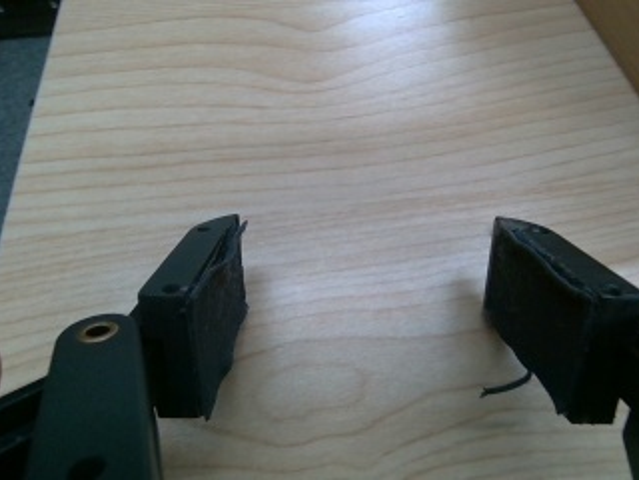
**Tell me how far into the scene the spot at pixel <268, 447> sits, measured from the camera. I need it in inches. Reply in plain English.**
The z-distance from the camera to the spot at pixel <268, 447> is 3.6 inches.

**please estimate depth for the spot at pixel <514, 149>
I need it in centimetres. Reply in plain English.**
In camera coordinates, the spot at pixel <514, 149> has a depth of 12.5 centimetres.

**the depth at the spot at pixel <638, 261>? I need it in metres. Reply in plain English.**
Measured from the camera, the spot at pixel <638, 261> is 0.109 metres away.

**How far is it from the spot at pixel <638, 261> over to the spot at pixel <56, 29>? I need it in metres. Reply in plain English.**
Taking depth into account, the spot at pixel <638, 261> and the spot at pixel <56, 29> are 0.195 metres apart.

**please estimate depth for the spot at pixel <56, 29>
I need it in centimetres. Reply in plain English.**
From where the picture was taken, the spot at pixel <56, 29> is about 15.1 centimetres away.

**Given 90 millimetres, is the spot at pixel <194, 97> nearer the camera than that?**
No.

